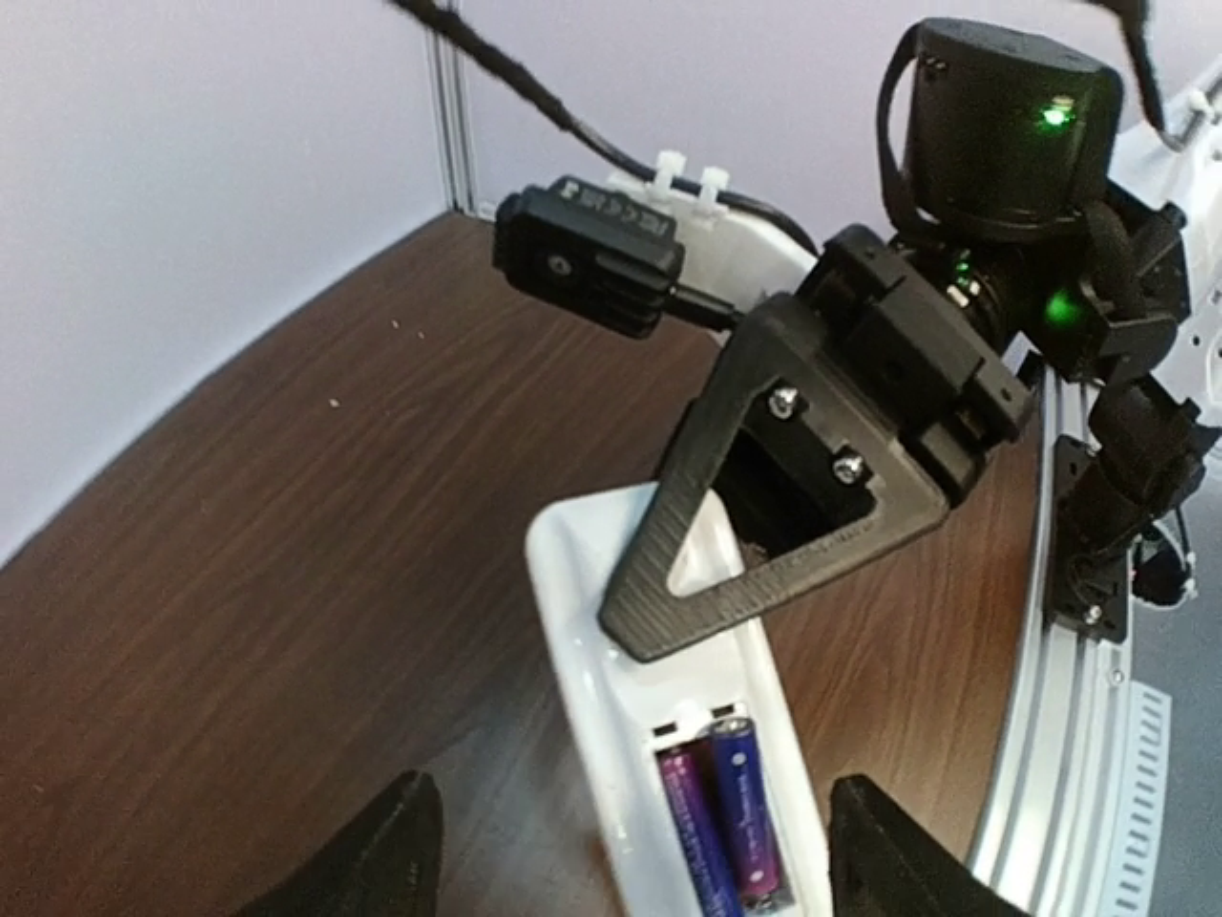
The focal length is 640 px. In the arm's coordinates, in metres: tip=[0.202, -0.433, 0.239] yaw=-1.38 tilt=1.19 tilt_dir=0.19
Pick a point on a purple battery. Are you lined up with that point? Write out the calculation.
Purple battery: at (680, 774)
Where the gripper would land, going straight down: (632, 849)
Gap right in the picture ≈ 0.009 m
Gap up in the picture ≈ 0.016 m
Picture right, in the arm's axes = (cos(yaw), sin(yaw)) = (cos(-1.38), sin(-1.38)) = (0.190, -0.982)
Picture up, in the arm's axes = (-sin(yaw), cos(yaw)) = (0.982, 0.190)
Move = gap right · picture right + gap up · picture up = 0.009 · (0.190, -0.982) + 0.016 · (0.982, 0.190) = (0.017, -0.006) m
Target = tip + move = (0.202, -0.433) + (0.017, -0.006) = (0.219, -0.439) m
Distance to move = √(0.017² + (-0.006)²) = 0.018 m
Lined up (within 0.02 m)? 0.018 < 0.02, so yes
